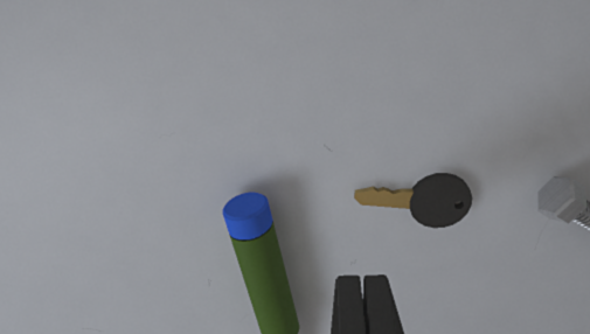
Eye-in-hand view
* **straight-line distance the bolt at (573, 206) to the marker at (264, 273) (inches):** 4.7
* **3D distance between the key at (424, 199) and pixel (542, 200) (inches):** 1.8
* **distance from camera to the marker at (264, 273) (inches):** 6.6
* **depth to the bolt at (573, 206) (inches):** 5.7
